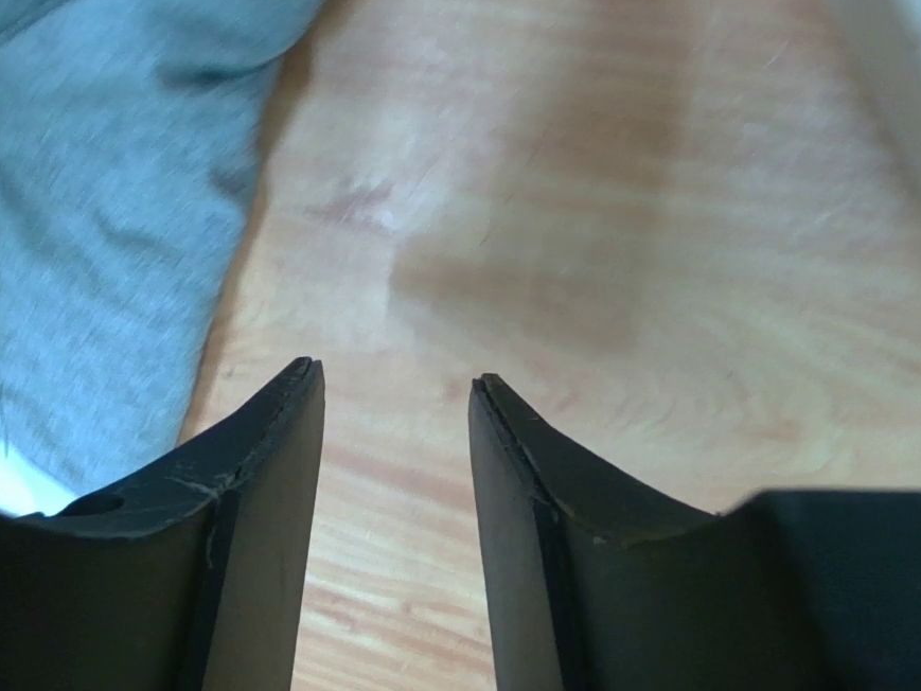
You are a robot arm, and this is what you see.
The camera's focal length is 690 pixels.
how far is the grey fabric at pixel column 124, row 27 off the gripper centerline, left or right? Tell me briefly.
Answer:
Should be 5.7 centimetres to the left.
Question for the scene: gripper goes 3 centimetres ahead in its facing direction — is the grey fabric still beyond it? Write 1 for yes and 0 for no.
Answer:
1
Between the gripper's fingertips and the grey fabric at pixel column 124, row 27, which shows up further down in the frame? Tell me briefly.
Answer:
The gripper's fingertips are further down in the frame.
